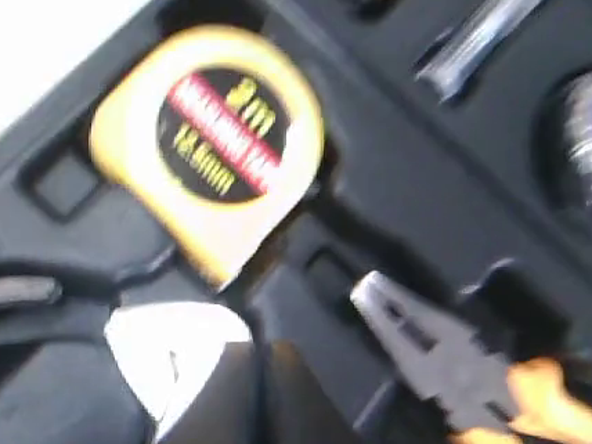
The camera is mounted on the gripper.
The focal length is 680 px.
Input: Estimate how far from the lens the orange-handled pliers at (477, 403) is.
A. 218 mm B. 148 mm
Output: A. 218 mm
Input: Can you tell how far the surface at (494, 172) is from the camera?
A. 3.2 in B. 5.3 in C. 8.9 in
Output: C. 8.9 in
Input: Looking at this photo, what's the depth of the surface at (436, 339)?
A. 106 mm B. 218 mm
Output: B. 218 mm
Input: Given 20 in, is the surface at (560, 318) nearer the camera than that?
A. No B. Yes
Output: B. Yes
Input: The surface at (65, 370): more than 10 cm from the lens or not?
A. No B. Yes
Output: B. Yes
